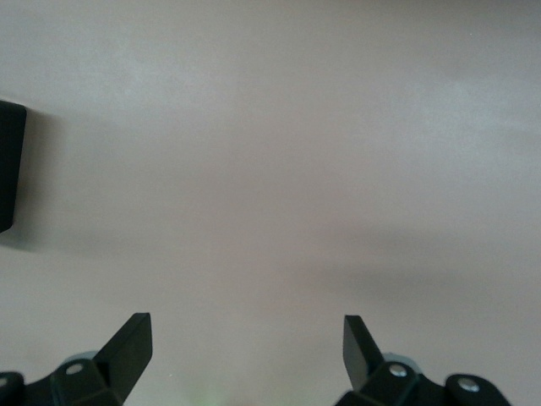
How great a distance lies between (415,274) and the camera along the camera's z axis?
59.4 cm

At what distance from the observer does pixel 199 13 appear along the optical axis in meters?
0.52

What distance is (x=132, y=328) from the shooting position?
136 mm

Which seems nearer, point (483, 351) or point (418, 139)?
point (418, 139)

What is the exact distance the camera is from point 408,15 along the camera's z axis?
0.52 meters

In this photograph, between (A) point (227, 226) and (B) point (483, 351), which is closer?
(A) point (227, 226)

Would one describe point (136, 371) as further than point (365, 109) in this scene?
No

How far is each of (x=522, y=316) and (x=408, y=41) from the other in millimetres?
541

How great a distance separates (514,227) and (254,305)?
48.8cm

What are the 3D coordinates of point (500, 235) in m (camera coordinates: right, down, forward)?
(0.408, 0.056, 0.581)

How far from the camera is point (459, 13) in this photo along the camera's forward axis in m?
0.52

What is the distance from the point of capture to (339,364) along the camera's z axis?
2.062 feet

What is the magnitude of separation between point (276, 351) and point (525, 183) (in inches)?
21.24

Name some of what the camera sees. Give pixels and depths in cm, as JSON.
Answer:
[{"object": "box", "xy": [11, 165], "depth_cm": 52.6}]

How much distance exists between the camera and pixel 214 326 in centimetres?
61.4

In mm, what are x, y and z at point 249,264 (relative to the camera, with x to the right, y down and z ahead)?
(-41, 108, 591)

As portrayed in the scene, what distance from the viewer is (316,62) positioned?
528 millimetres

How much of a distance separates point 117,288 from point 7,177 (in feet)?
0.84
